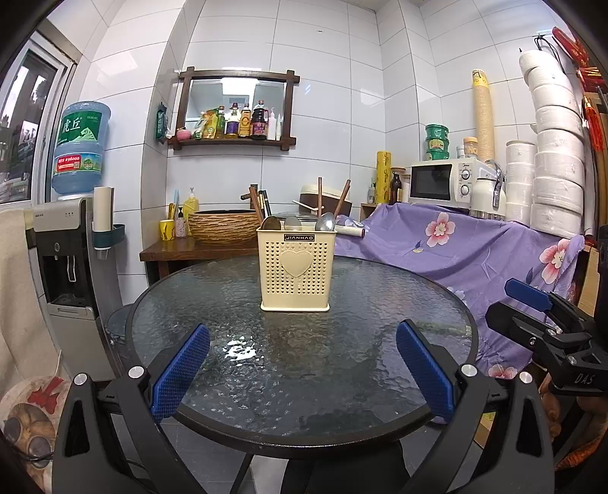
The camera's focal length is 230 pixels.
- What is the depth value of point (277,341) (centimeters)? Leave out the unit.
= 34.6
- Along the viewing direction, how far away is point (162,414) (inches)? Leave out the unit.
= 2.4
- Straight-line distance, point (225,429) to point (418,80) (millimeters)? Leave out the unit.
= 1852
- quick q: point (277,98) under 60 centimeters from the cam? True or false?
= False.
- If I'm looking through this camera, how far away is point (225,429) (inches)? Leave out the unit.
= 6.8
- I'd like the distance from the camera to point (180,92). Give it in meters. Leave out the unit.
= 1.044
